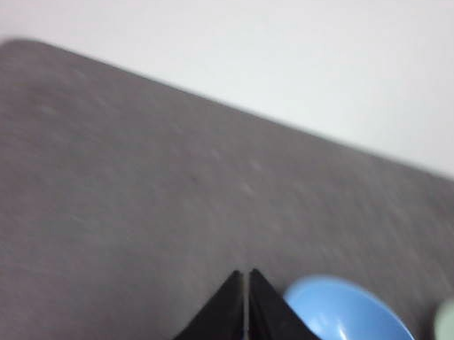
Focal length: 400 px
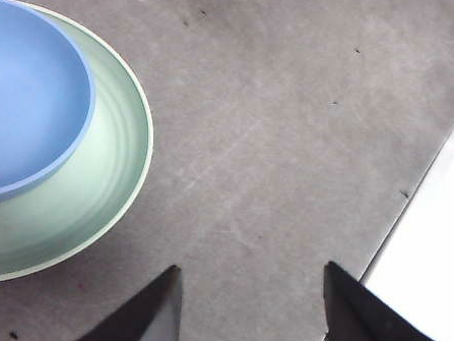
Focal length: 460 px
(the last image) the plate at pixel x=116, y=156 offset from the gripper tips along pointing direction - 0.180 m.
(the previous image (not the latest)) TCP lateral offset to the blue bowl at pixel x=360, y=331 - Right: 0.109 m.
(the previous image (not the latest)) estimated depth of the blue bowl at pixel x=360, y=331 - 0.391 m.
